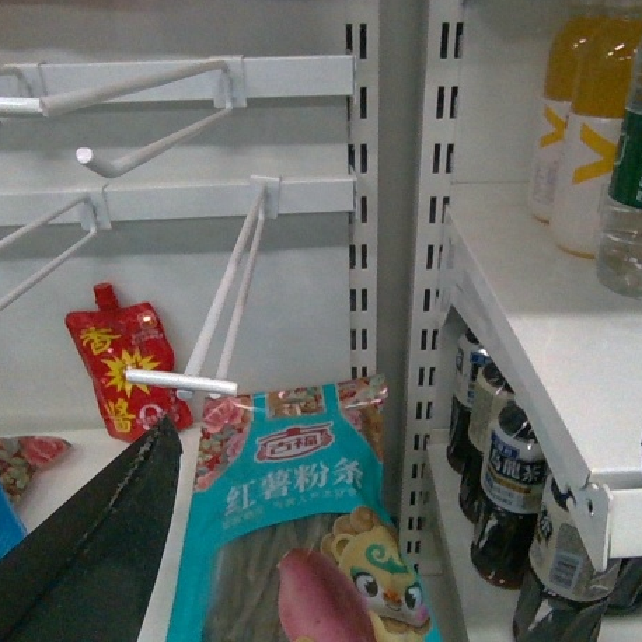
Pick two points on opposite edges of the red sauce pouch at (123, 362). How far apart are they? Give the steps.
True size ≈ 8.8 cm
Edges: (90, 375), (170, 345)
Apparent size = √((170 - 90)² + (375 - 345)²) = 85 px
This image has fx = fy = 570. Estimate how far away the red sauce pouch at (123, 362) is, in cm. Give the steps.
Distance = focal length · true size / apparent size = 570 · 8.8 / 85 = 59.0 cm
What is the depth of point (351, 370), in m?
0.633
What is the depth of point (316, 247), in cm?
55.4
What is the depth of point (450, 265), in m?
0.516
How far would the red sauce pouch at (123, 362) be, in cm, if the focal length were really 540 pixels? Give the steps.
Distance = focal length · true size / apparent size = 540 · 8.8 / 85 = 55.9 cm
